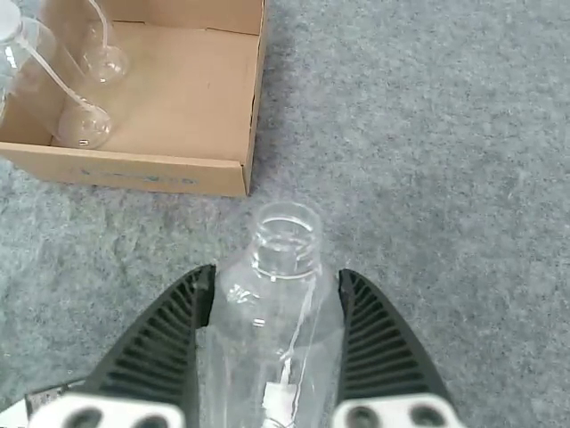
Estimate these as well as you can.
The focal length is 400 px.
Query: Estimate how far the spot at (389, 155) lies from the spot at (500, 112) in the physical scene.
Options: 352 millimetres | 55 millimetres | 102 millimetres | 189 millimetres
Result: 102 millimetres
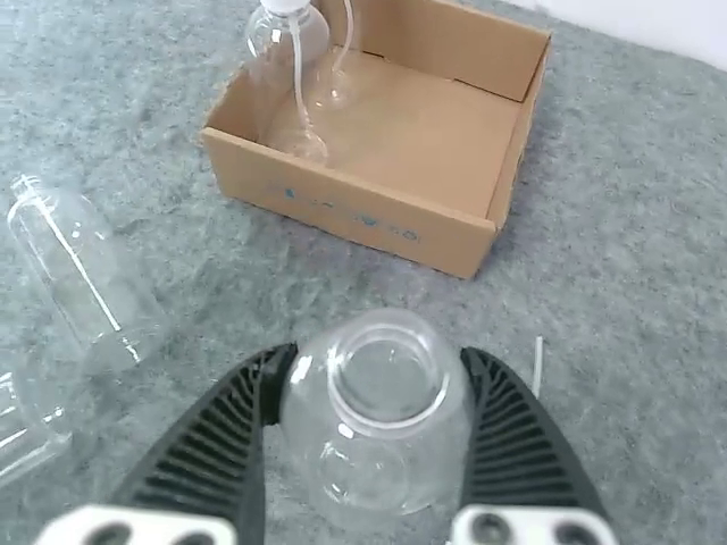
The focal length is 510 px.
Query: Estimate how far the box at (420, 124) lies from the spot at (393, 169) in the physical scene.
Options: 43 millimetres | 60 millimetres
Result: 43 millimetres
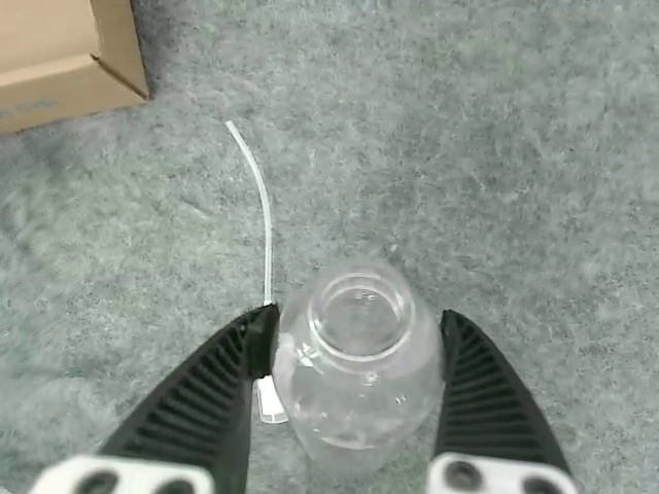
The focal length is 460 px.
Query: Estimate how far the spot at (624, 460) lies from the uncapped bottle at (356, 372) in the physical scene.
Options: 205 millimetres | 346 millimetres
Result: 205 millimetres
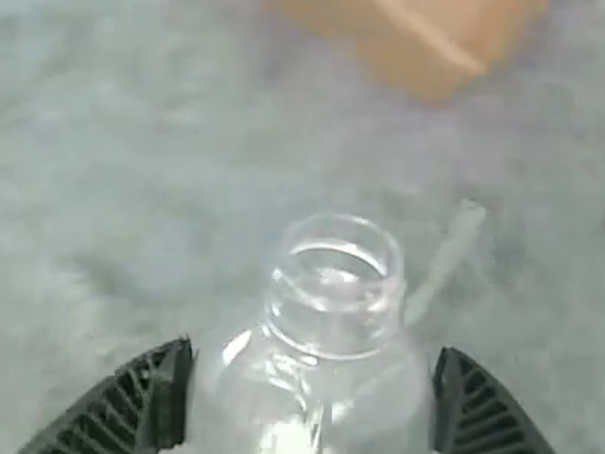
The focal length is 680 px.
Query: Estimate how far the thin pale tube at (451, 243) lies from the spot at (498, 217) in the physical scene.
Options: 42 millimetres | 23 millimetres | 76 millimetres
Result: 23 millimetres
